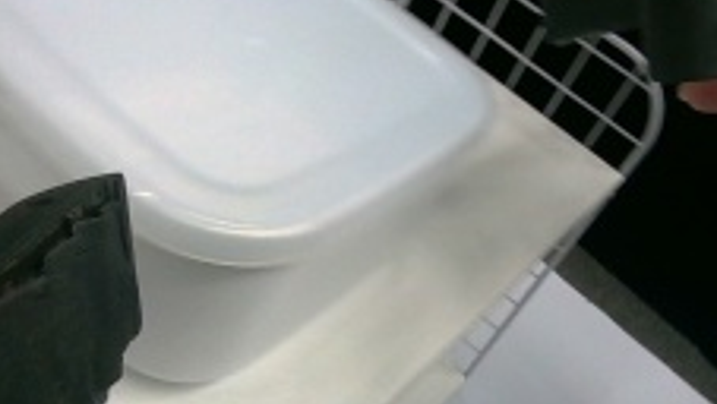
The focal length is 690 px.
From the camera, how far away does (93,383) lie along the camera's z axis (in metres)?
0.079

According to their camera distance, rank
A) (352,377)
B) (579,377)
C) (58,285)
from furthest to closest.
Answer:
(579,377), (352,377), (58,285)

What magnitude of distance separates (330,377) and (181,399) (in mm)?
41

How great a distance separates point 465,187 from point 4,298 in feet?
0.757

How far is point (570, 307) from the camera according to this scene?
552 millimetres

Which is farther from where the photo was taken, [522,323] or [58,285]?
[522,323]

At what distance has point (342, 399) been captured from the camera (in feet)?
0.627

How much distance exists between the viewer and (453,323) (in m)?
0.224

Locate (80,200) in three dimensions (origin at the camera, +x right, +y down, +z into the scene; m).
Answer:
(-0.031, 0.000, 0.080)

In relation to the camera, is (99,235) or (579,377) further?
(579,377)

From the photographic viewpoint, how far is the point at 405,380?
0.667 feet

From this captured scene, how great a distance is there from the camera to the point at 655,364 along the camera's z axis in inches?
21.17

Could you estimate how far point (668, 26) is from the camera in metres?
0.137

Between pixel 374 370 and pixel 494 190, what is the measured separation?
112mm

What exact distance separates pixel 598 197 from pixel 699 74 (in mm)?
178

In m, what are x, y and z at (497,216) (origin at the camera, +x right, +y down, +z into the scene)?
(0.056, 0.006, 0.273)

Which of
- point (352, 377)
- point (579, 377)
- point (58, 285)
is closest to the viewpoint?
point (58, 285)

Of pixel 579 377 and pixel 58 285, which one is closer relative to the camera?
pixel 58 285

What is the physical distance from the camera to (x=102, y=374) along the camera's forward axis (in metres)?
0.081

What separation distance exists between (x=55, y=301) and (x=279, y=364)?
0.127 m

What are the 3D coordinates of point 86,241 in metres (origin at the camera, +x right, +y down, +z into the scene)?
(-0.030, 0.004, 0.078)

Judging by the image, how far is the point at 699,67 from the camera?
137mm

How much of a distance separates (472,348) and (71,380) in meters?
0.438
